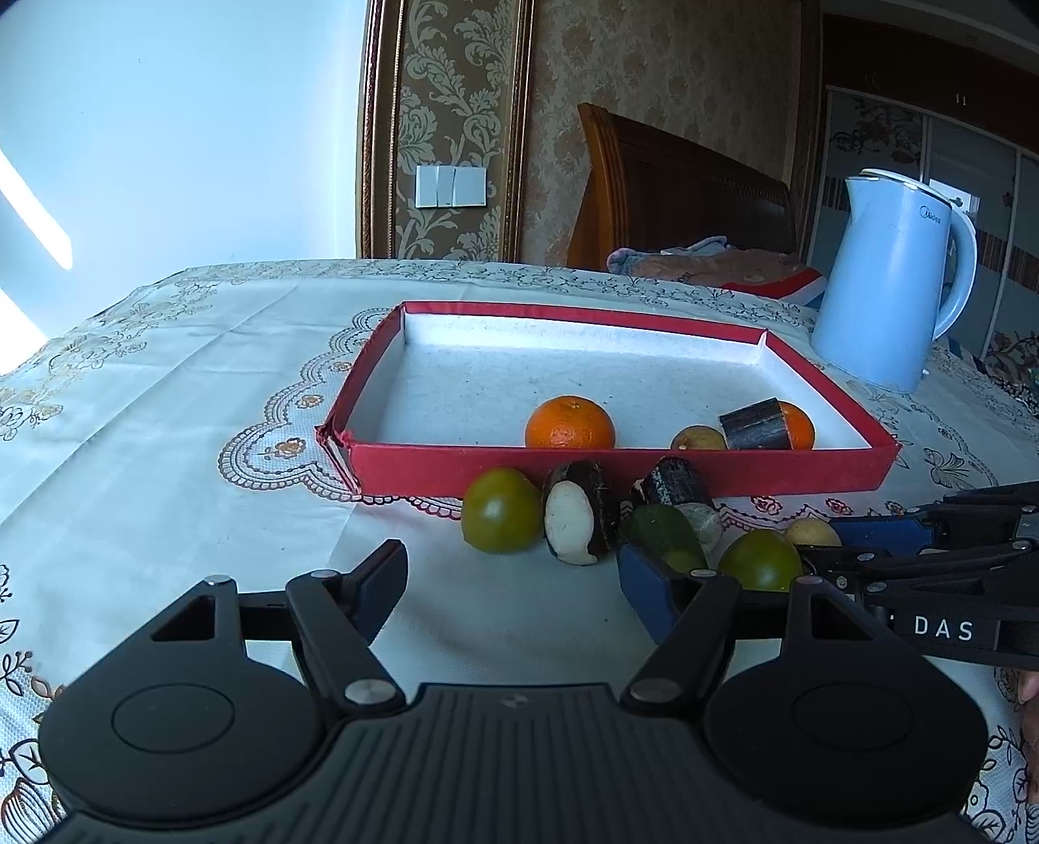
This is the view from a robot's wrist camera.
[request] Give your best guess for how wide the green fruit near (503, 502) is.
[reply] 3.1 cm
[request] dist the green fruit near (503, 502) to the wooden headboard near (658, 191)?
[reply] 142.4 cm
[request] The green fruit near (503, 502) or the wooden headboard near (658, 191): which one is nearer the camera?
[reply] the green fruit
